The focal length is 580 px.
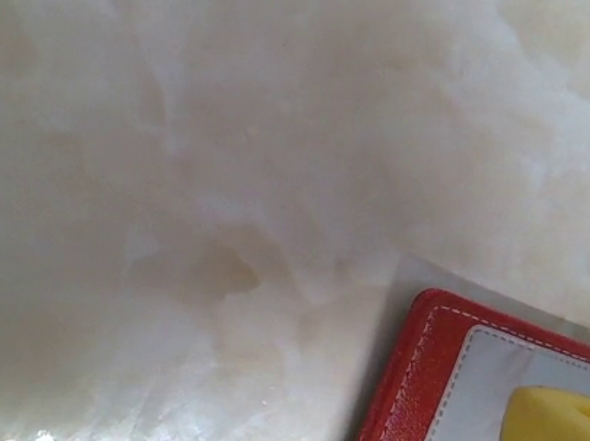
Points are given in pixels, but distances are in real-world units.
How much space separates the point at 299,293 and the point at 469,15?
67 millimetres

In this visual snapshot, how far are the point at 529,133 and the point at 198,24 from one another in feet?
0.257

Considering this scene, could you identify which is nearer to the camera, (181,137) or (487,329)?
(181,137)

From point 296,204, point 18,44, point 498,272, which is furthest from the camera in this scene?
point 498,272

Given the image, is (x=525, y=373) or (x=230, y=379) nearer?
(x=230, y=379)

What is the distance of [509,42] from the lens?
127 mm

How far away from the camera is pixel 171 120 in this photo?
98mm

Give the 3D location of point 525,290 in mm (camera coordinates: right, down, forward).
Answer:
(53, 16, 140)

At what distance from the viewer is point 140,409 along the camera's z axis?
0.104 meters

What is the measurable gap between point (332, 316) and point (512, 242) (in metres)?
0.047

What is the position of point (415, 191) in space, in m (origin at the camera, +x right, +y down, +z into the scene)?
(0.025, -0.006, 0.122)

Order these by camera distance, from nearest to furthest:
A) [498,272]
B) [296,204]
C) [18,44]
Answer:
[18,44]
[296,204]
[498,272]

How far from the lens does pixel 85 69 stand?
0.090 metres

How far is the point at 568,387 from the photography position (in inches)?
5.64

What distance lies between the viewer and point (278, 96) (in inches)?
4.16

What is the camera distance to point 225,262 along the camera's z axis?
0.349 feet

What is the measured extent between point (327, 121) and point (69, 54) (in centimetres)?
4.9

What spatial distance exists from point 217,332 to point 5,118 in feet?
0.176

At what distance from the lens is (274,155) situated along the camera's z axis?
0.107m

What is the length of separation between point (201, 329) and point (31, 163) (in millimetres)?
43

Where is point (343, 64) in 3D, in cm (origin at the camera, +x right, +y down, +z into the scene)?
(0.9, -3.0, 11.0)

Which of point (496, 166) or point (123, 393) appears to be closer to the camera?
point (123, 393)

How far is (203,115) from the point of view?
3.94 inches
